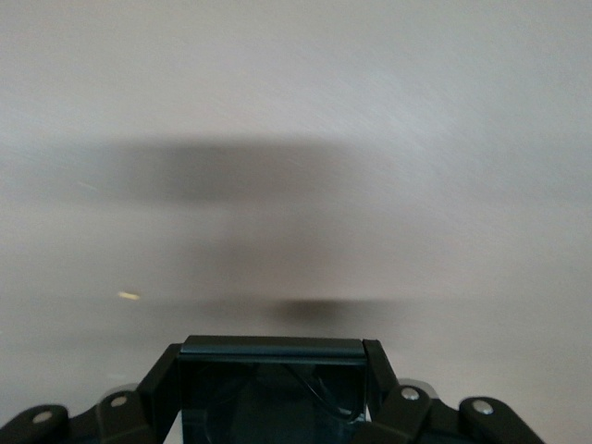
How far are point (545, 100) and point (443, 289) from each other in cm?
10.5

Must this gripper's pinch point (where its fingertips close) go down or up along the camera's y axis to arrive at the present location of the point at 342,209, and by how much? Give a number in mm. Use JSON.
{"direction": "up", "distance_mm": 67}

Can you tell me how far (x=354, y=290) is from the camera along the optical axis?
0.19m

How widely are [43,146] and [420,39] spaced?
0.19 m

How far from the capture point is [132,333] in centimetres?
20.1

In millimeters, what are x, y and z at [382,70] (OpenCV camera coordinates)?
(40, -73, 170)

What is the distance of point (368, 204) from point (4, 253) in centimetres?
19.8

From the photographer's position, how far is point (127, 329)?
201 millimetres

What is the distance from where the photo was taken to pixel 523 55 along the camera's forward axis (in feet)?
0.55

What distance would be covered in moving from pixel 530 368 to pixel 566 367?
0.065 feet

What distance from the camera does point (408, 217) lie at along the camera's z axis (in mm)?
185

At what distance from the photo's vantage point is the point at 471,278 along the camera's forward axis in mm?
191

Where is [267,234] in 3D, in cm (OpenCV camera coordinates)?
(-1.6, 0.6, 18.8)

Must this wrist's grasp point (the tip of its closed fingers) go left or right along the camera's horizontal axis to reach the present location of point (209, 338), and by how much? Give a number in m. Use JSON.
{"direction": "left", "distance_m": 0.026}

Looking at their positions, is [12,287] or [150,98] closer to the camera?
[150,98]

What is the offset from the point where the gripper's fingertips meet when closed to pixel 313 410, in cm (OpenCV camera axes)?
(1.7, 1.4, -2.4)

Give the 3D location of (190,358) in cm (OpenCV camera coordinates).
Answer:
(-4.2, 5.2, 13.8)

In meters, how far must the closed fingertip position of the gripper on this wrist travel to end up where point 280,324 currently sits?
0.04

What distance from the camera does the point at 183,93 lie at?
174 mm

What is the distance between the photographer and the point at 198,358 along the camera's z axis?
13.8 centimetres

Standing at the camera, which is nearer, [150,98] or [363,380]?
[363,380]

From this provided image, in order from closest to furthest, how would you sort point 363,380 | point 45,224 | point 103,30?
1. point 363,380
2. point 103,30
3. point 45,224

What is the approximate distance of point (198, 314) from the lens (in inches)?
7.79

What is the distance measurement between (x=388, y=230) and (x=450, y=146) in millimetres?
52

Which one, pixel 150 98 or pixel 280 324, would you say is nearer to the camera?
pixel 150 98

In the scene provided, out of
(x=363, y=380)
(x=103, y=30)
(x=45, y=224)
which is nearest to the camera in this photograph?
(x=363, y=380)
